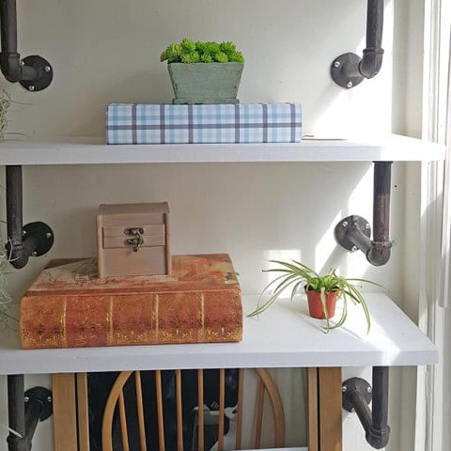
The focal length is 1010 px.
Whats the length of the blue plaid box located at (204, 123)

1 foot

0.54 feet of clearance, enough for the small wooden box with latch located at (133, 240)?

yep

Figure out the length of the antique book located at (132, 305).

1 foot

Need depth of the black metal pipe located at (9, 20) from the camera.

5 feet

